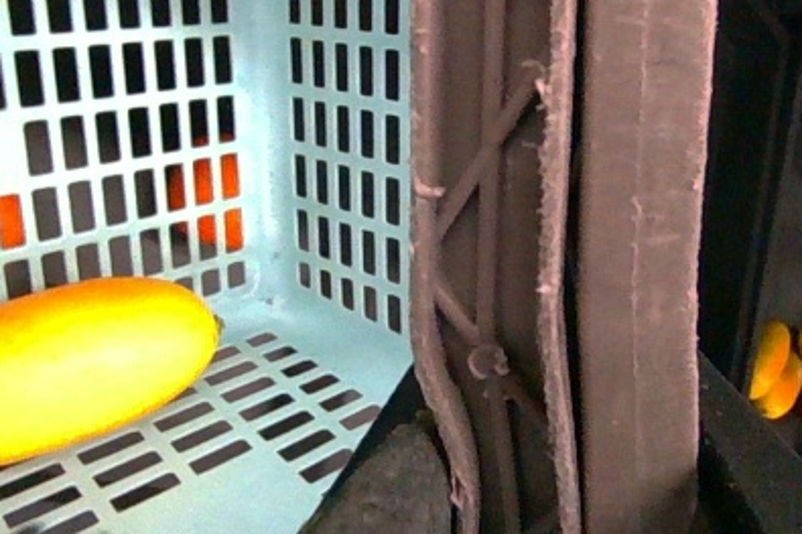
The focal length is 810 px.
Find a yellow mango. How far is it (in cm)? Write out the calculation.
Pixel: (29, 374)
Edges: (9, 300), (58, 449)
Span in pixels = √((58 - 9)² + (449 - 300)²) = 157 px
Physical span ≈ 5.7 cm
Depth = focal length × physical span / span in pixels = 810 × 5.7 / 157 = 29.4 cm
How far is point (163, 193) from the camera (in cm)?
36.1
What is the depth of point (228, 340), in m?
0.369
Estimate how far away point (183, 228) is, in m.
0.373
